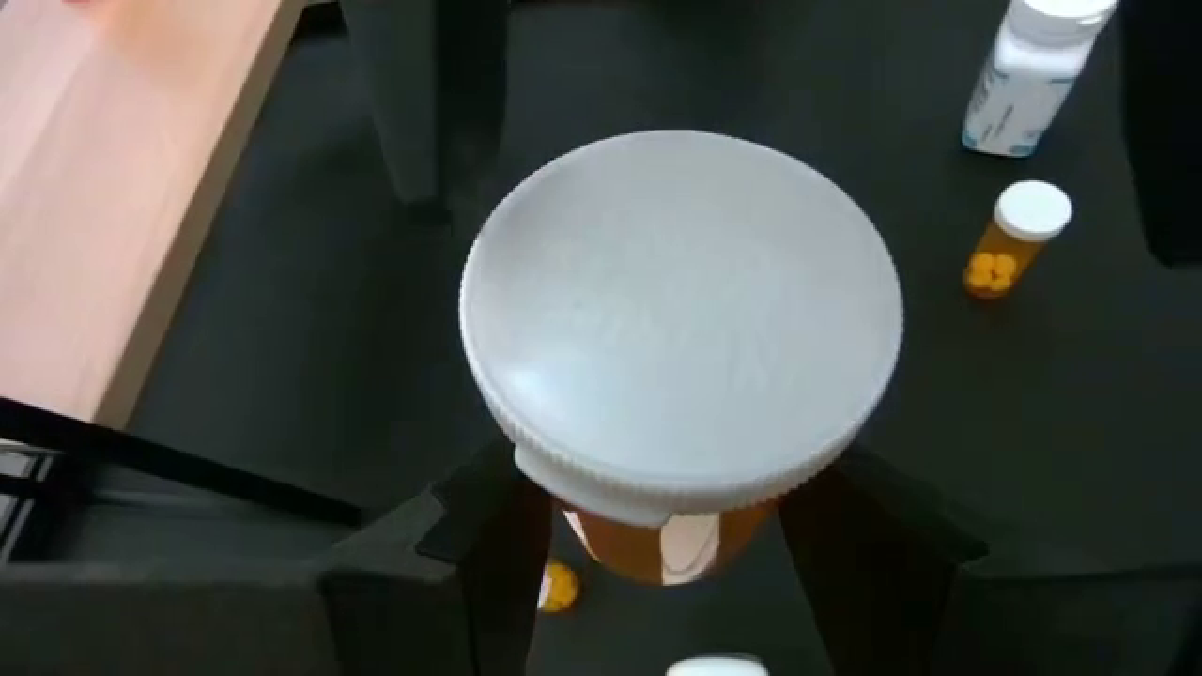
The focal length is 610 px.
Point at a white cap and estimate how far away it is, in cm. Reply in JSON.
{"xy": [682, 293], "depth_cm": 6.4}
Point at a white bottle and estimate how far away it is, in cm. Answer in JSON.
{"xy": [1048, 29], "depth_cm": 26.9}
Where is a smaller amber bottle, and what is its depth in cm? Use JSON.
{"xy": [1033, 209], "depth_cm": 25.1}
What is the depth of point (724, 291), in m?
0.064
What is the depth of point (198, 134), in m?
0.253
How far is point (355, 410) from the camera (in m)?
0.355
